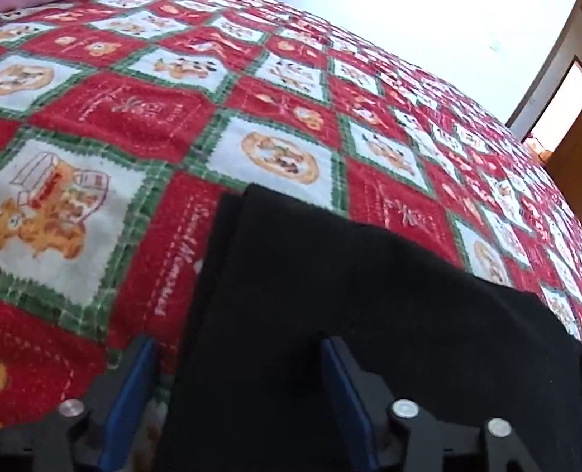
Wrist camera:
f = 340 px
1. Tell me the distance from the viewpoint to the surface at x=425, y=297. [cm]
15.0 cm
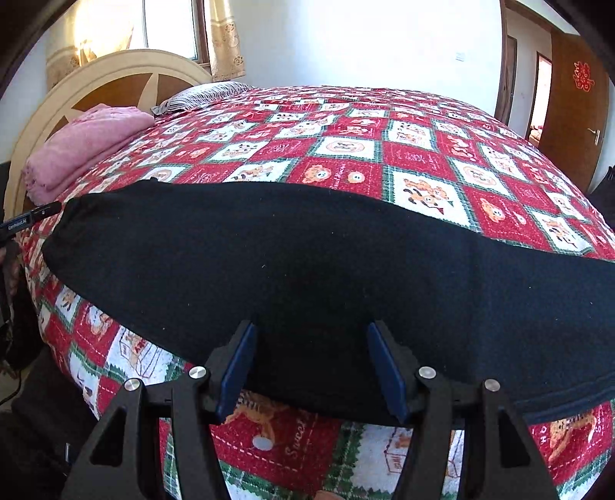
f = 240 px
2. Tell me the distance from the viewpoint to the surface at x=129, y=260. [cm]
16.2 cm
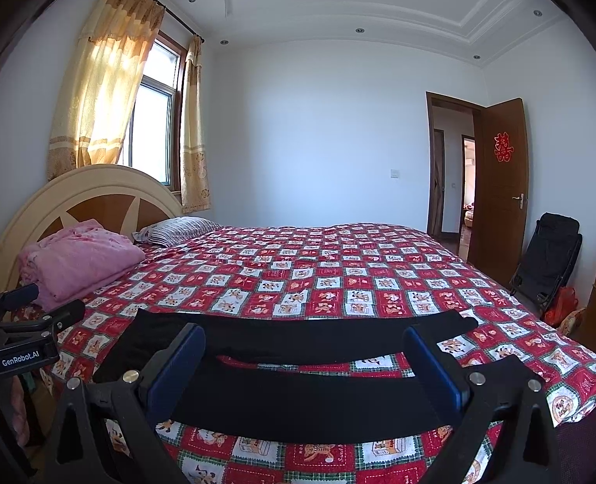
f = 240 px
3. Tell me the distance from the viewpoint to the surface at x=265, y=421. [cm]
28.4 cm
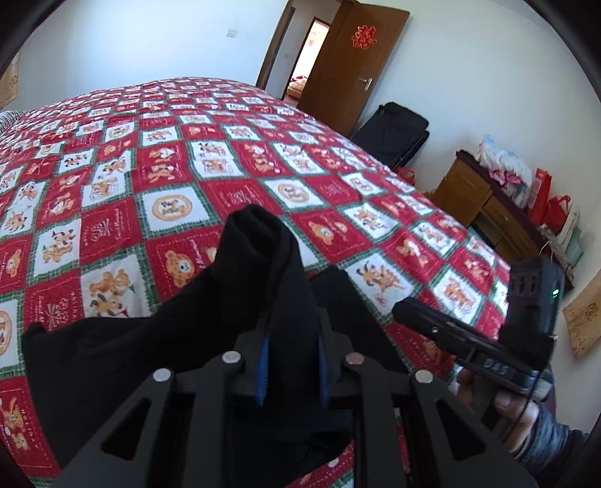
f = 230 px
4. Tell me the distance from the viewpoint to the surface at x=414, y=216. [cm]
41.0 cm
